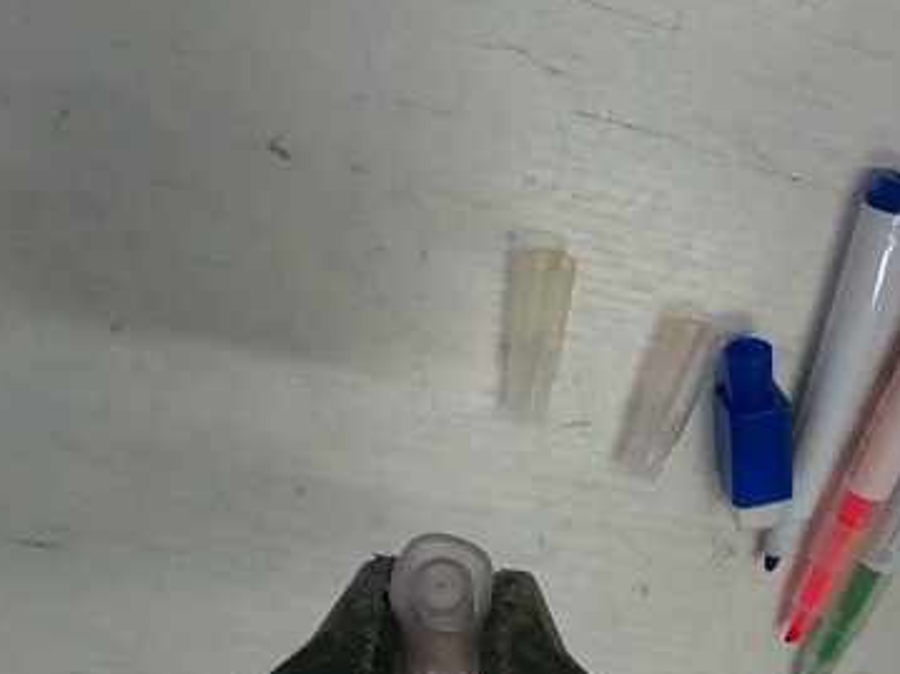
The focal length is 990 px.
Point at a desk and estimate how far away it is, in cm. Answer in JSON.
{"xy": [88, 246], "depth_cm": 16.3}
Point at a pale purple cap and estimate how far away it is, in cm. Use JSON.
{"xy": [442, 592], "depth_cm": 12.8}
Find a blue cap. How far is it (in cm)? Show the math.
Location: (755, 429)
Edge pixels: (718, 433), (793, 428)
Span in the image = sqrt((793 - 718)**2 + (433 - 428)**2) = 75 px
Actual span ~ 1.4 cm
Distance from the camera = focal length * actual span / span in the image = 990 * 1.4 / 75 = 18.5 cm
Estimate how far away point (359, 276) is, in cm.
17.2
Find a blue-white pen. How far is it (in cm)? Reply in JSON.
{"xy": [851, 359], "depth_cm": 18.4}
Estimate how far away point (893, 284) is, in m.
0.177
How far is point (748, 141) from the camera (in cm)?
16.6
